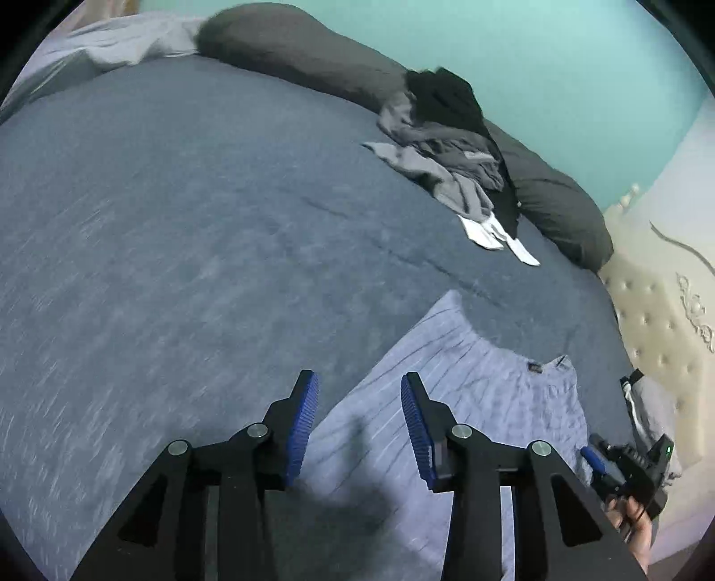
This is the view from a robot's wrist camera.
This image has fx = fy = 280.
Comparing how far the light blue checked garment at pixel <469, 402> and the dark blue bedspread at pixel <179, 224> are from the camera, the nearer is the dark blue bedspread.
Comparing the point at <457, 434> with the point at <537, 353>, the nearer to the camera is the point at <457, 434>.
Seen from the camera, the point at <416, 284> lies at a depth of 28.5 centimeters.
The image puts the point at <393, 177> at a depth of 43.0 centimeters.
